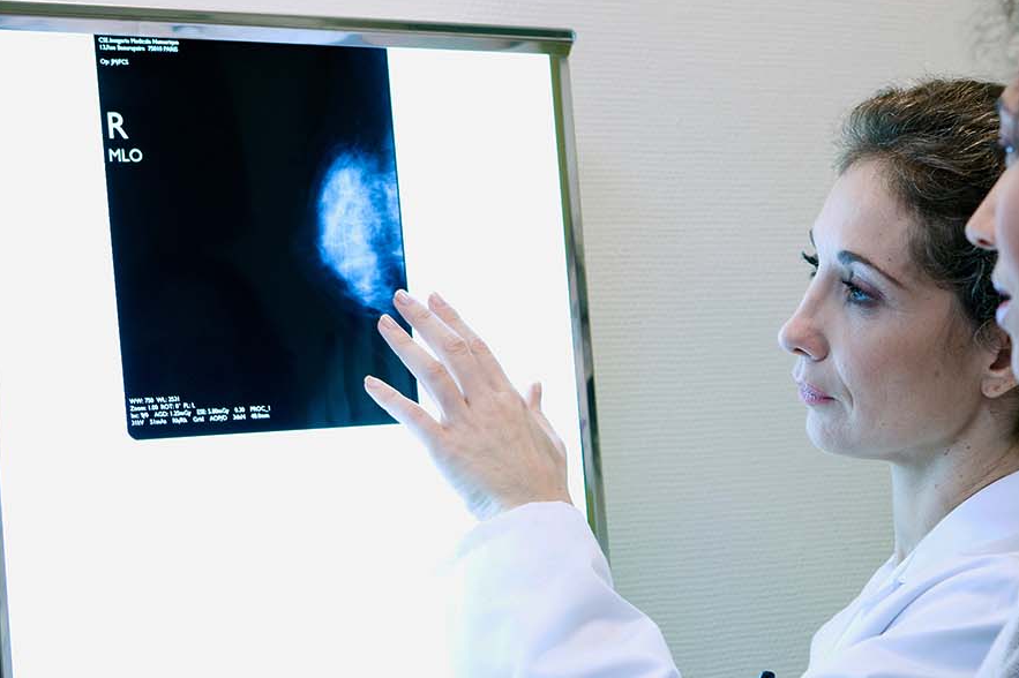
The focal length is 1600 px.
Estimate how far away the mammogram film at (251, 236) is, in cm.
135.7
